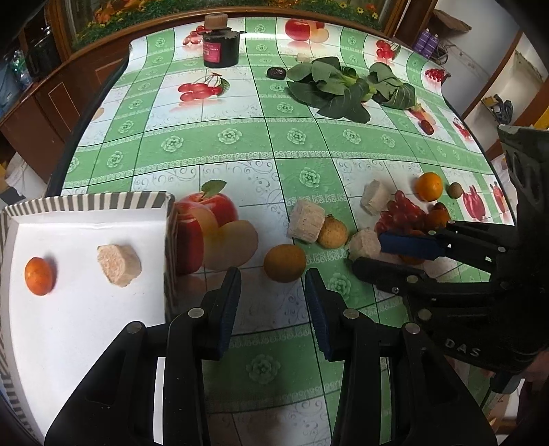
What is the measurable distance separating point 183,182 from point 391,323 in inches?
8.48

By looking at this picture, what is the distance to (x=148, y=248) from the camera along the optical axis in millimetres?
139

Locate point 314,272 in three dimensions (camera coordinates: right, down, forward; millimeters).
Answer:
(24, 27, 116)

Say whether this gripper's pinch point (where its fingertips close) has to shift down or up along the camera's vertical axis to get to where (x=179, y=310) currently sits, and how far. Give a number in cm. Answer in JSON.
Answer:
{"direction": "down", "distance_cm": 2.6}

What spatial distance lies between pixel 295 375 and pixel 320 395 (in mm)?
27

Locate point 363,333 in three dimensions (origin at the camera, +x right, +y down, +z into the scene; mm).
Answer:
(33, 40, 65)

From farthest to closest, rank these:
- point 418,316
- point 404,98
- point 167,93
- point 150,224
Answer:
1. point 404,98
2. point 167,93
3. point 150,224
4. point 418,316

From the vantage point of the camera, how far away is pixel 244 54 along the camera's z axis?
28.3 cm

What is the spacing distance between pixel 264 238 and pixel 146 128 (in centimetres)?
18.2

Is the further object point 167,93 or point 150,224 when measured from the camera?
point 167,93

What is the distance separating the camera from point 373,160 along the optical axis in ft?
0.685

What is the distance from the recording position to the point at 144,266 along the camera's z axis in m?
0.133

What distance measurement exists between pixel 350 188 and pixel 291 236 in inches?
3.04

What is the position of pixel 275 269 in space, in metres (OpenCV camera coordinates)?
(0.002, 0.029, 0.134)

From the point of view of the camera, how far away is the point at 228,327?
8.2 cm

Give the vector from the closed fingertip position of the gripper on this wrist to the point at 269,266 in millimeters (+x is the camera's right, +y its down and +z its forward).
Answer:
(-1, -8, 5)

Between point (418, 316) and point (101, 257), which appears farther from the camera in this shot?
point (101, 257)

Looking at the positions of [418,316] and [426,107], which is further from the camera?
[426,107]

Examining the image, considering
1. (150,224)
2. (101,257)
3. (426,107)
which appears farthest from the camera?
(426,107)

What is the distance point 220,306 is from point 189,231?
0.085m

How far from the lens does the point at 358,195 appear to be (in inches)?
7.34

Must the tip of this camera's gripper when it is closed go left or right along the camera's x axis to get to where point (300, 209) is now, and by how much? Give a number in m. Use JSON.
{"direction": "right", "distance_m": 0.020}

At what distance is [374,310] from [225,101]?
26.8cm

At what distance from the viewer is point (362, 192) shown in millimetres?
188

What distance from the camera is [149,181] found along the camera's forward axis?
0.165 metres

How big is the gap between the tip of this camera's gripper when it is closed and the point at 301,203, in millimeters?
55

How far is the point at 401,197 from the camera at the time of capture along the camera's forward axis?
0.195 m
